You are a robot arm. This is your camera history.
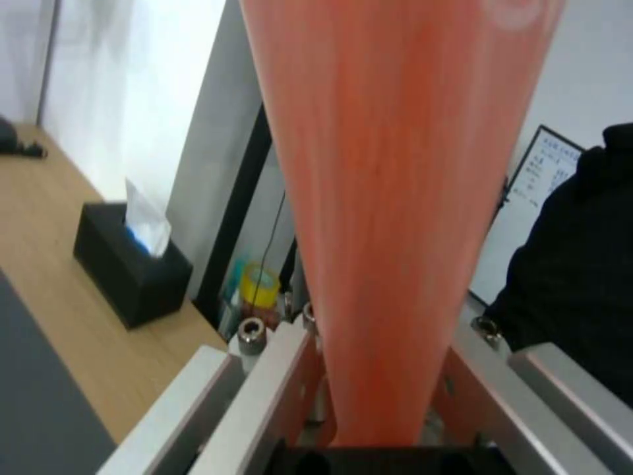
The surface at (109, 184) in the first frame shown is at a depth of 841mm.
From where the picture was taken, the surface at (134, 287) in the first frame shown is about 574mm away.
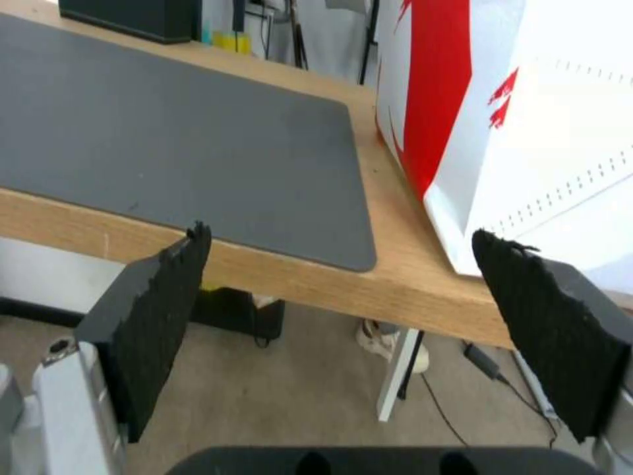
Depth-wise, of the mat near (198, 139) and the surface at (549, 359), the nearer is the surface at (549, 359).
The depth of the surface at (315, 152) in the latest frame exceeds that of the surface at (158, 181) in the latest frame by 102mm.
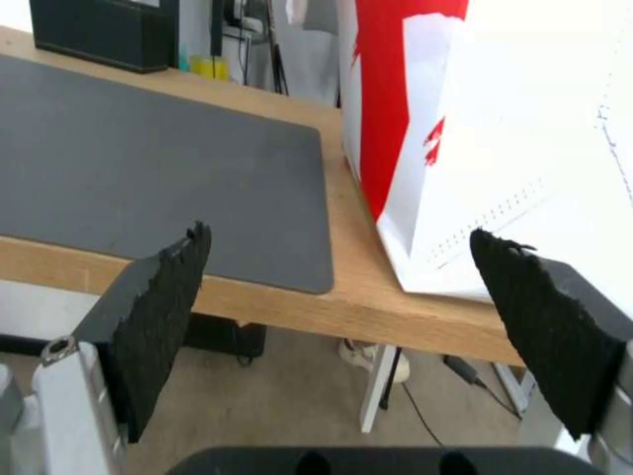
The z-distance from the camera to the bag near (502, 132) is 194mm.
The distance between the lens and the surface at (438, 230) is 212mm.
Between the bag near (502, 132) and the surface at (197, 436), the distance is 1037mm.
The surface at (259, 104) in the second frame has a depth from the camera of 422mm.
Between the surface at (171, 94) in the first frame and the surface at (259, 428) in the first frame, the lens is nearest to the surface at (259, 428) in the first frame.
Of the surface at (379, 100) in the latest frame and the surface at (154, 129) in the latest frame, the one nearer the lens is the surface at (379, 100) in the latest frame.
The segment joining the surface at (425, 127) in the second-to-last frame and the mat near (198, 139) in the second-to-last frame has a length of 197mm.
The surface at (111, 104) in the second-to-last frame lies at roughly 309mm from the camera.
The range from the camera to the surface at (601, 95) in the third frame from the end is 1946mm.
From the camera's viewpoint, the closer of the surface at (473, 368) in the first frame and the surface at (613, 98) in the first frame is the surface at (473, 368) in the first frame.
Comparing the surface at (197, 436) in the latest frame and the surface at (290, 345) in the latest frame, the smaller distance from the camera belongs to the surface at (197, 436) in the latest frame.
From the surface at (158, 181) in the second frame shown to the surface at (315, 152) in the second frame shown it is 153mm.
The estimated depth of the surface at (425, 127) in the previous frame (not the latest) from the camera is 218mm.
